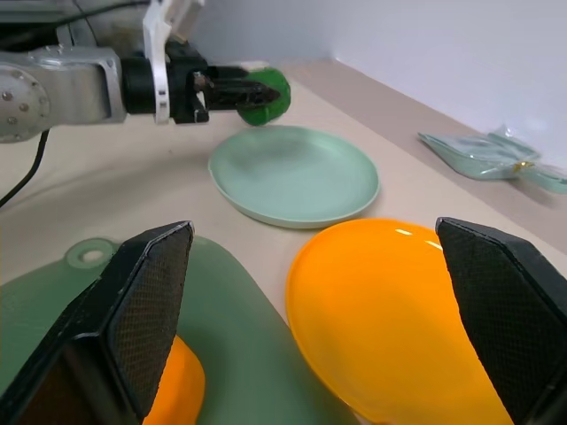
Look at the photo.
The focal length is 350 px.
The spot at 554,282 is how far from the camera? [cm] 6 cm.
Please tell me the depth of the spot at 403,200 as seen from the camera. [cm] 41 cm.
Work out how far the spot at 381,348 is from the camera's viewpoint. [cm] 26 cm.
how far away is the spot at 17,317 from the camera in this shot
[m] 0.25 m.
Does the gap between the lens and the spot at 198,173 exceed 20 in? No.
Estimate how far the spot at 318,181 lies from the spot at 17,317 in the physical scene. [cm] 31 cm.
